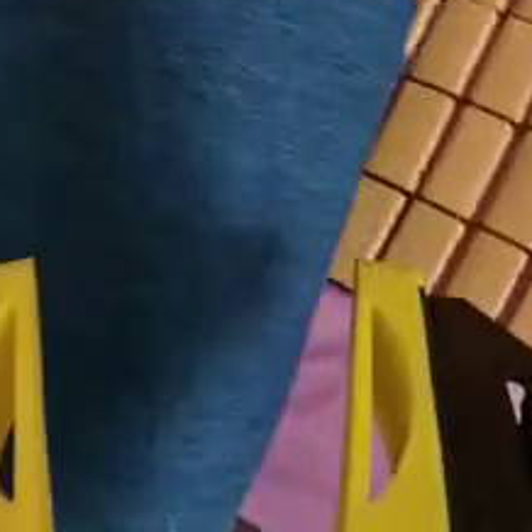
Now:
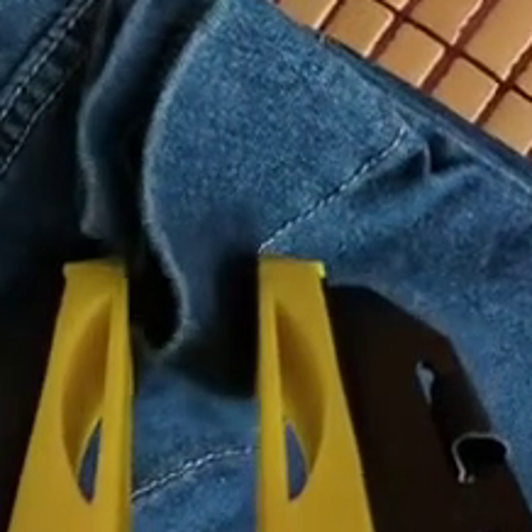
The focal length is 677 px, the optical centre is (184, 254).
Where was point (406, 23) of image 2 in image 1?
out of view
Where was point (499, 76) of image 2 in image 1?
out of view
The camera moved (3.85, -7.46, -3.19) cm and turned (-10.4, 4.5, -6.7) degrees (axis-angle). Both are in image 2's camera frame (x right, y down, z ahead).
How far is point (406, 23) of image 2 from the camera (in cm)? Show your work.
Match in image 1: out of view, so can't triangulate
Depth by eye ≈ 26.6 cm
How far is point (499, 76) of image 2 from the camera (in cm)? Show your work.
Match in image 1: out of view, so can't triangulate
Depth by eye ≈ 25.4 cm
